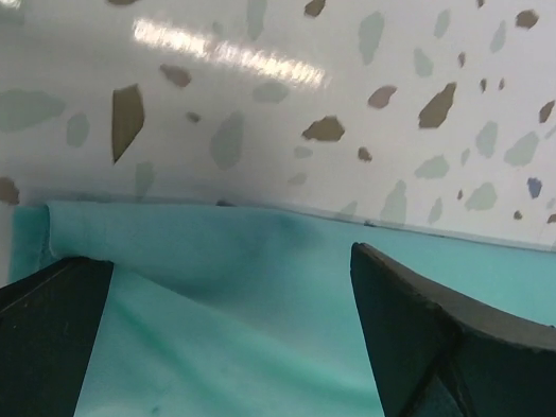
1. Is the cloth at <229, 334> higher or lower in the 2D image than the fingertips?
lower
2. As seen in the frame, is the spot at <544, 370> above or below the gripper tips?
below
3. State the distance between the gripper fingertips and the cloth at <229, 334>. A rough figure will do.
5 cm
